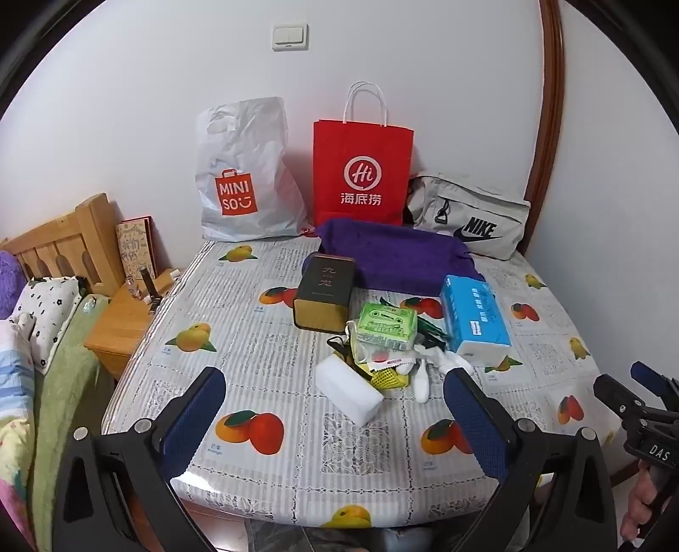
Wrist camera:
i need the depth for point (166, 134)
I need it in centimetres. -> 52.9 centimetres.
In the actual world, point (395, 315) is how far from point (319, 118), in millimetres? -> 543 millimetres.
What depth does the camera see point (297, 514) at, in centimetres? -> 19.5 centimetres.
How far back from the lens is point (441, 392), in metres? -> 0.316 metres.
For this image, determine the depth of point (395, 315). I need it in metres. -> 0.337 metres.
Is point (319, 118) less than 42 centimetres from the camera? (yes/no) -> No.
